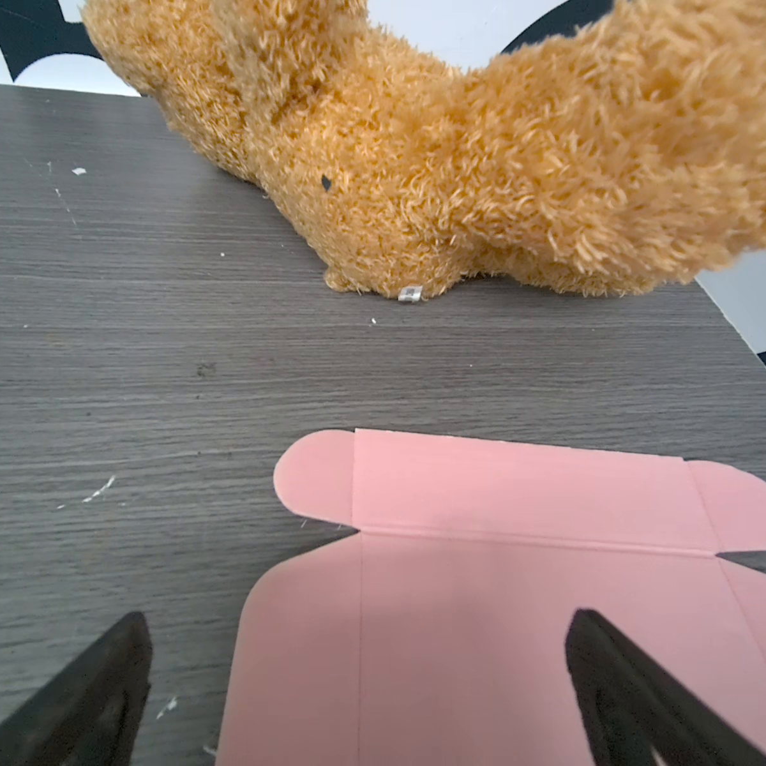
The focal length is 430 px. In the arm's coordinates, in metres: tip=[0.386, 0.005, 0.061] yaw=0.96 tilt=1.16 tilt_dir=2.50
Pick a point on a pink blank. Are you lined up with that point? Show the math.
Pink blank: pixel (507, 503)
Spot straight below the gripper: (346, 669)
Gap right in the picture ≈ 0.062 m
Gap up in the picture ≈ 0.052 m
Picture right, in the arm's axes = (cos(yaw), sin(yaw)) = (cos(0.96), sin(0.96)) = (0.574, 0.819)
Picture up, in the arm's axes = (-sin(yaw), cos(yaw)) = (-0.819, 0.574)
Move = gap right × picture right + gap up × picture up = 0.062 × (0.574, 0.819) + 0.052 × (-0.819, 0.574) = (-0.007, 0.081) m
Target = tip + move = (0.386, 0.005) + (-0.007, 0.081) = (0.379, 0.086) m
Length of the move = √((-0.007)² + 0.081²) = 0.081 m
Lined up (within 0.02 m)? 0.081 ≥ 0.02, so no
